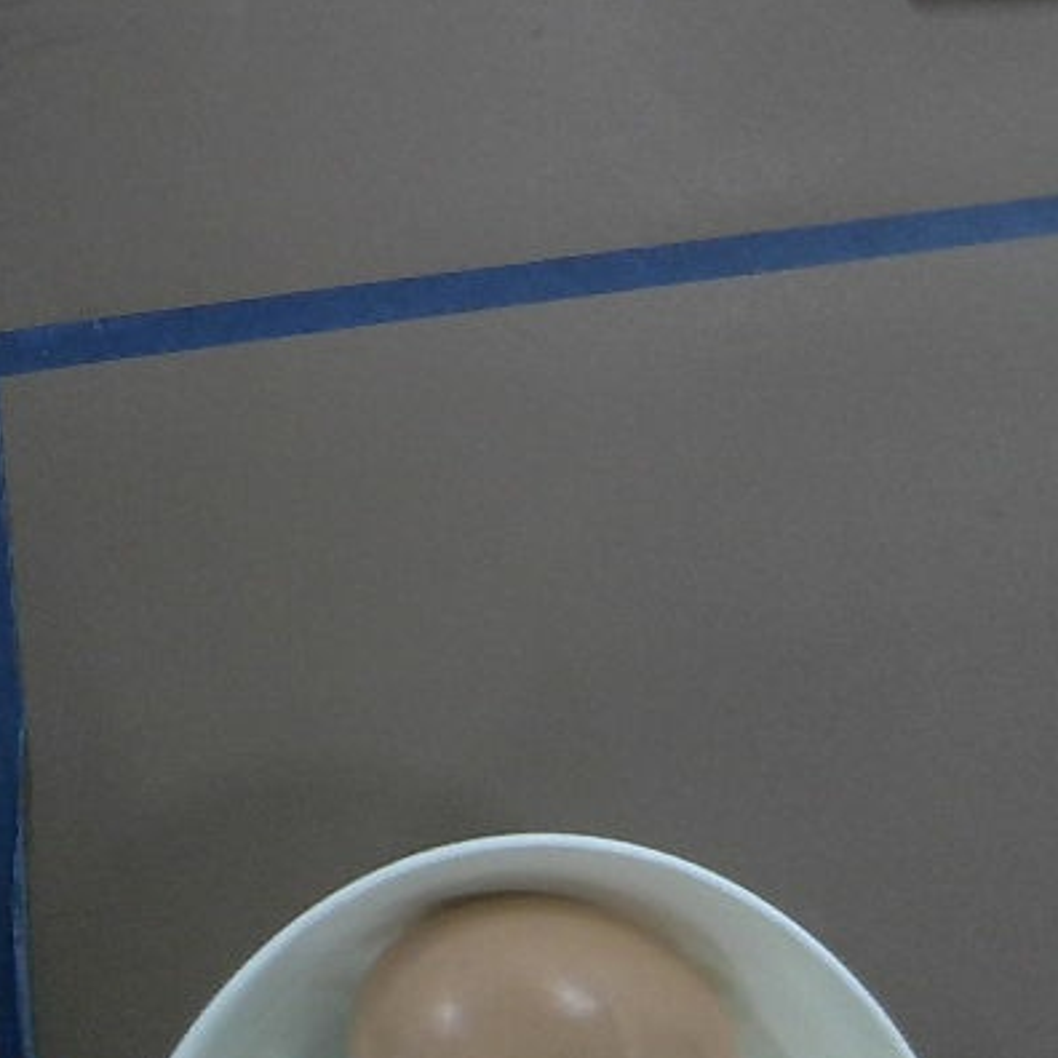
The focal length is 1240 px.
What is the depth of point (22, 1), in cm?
28.3
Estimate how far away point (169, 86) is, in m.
0.279
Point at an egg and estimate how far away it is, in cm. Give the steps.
Position in the image: (516, 992)
Edges: (356, 996), (722, 996)
Size in the image = 722 - 356 = 366 px
Physical size ~ 5.9 cm
Depth = focal length * physical size / size in the image = 1240 * 5.9 / 366 = 20.0 cm
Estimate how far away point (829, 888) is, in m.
0.231
